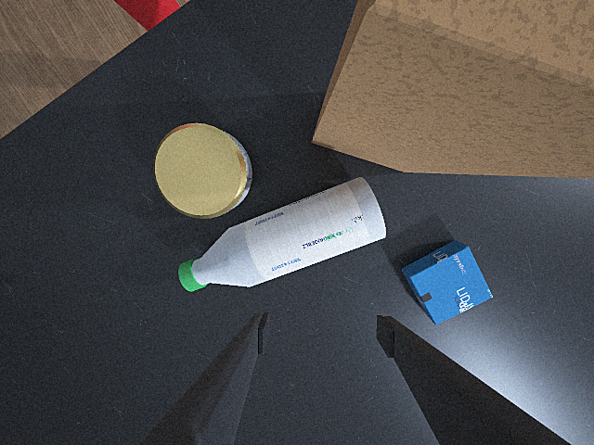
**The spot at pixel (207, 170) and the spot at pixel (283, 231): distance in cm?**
9

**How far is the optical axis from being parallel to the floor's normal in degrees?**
12

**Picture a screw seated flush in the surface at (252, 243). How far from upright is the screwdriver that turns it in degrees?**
28

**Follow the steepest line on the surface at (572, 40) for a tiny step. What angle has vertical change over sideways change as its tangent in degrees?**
0

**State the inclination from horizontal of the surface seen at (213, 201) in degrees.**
0

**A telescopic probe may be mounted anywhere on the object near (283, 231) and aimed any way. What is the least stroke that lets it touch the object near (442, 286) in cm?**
6

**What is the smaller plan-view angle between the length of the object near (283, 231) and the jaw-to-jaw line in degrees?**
22

